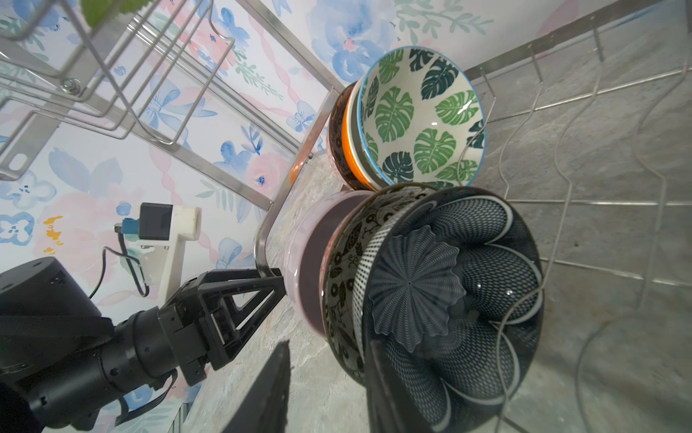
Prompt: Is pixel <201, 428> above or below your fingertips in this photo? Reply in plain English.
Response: Pixel <201, 428> appears below the fingertips in the photo.

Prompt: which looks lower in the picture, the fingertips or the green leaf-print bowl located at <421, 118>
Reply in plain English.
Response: The fingertips are lower in the picture.

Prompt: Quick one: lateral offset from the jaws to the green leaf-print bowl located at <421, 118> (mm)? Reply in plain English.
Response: For the fingers to line up with the green leaf-print bowl located at <421, 118>, the hand should shift 100 millimetres right.

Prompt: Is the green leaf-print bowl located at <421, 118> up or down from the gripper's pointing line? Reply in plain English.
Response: For pointing at the green leaf-print bowl located at <421, 118>, the required vertical shift in the end effector's frame is up.

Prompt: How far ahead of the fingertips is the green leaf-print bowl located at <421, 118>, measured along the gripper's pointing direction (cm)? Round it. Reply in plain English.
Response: Depth-wise, along the approach, the green leaf-print bowl located at <421, 118> lies in front of the fingers by 20 centimetres.

